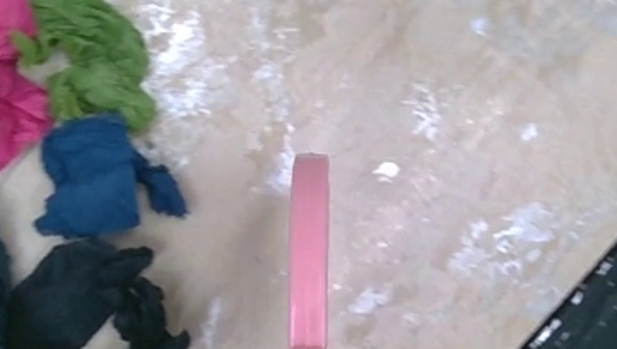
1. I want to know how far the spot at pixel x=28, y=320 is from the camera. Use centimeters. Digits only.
29.6
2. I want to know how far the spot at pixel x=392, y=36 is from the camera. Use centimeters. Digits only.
32.7
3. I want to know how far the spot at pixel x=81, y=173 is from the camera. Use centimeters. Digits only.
28.7
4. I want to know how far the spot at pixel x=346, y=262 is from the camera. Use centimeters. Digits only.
32.6
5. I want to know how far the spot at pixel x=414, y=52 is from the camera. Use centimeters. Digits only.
32.9
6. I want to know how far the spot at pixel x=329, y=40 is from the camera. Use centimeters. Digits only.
32.2
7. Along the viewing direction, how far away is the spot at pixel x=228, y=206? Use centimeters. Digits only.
31.6
